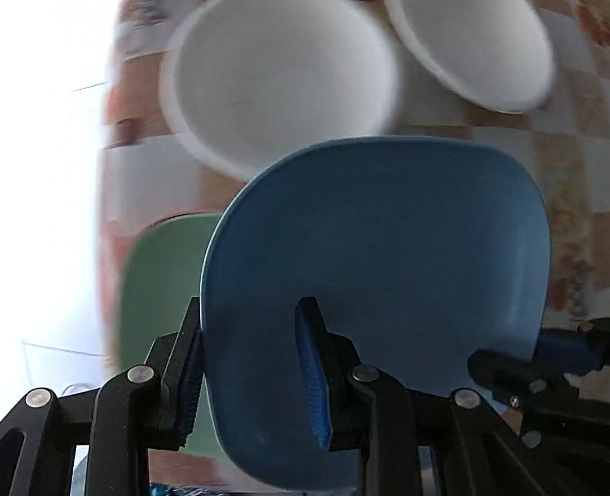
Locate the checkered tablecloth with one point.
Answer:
[600,187]

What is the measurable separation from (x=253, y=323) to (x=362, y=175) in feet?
0.204

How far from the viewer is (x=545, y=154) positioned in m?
0.244

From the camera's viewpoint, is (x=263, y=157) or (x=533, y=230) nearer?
(x=533, y=230)

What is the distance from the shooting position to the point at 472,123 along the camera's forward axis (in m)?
0.241

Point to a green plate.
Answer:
[163,288]

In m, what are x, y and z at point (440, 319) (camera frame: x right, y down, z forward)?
(0.056, 0.030, 0.134)

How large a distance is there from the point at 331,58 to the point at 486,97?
0.385 feet

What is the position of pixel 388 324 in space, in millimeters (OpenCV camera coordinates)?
(33, 29, 130)

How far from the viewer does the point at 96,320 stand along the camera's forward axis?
0.825 meters

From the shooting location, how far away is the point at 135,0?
0.238m

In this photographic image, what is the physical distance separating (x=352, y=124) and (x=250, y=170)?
3.06 inches

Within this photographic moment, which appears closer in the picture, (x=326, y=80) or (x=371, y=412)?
(x=371, y=412)

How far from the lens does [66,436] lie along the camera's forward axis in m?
0.058

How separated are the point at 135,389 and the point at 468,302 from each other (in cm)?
12.7

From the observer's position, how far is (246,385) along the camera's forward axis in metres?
0.116

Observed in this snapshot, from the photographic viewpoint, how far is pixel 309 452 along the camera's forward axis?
12.5 cm

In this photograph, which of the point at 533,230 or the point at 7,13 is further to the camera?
the point at 7,13

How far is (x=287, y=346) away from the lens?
0.122 m
